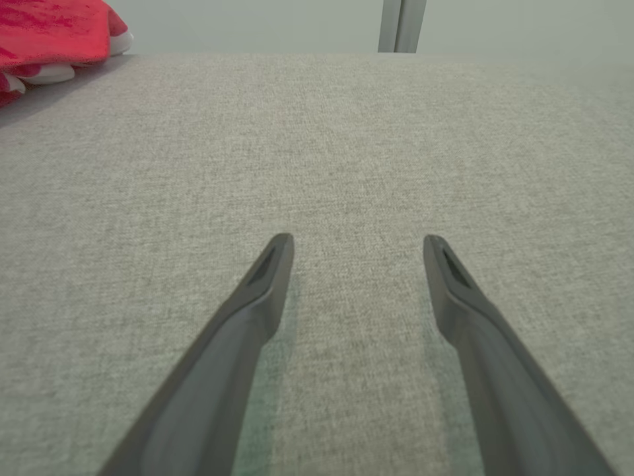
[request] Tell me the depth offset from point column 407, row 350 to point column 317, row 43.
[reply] 45.6 cm
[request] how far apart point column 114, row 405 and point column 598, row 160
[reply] 24.4 cm
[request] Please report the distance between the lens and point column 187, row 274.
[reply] 12.0 cm
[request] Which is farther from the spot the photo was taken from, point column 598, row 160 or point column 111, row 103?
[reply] point column 111, row 103
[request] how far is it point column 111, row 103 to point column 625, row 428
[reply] 28.8 cm
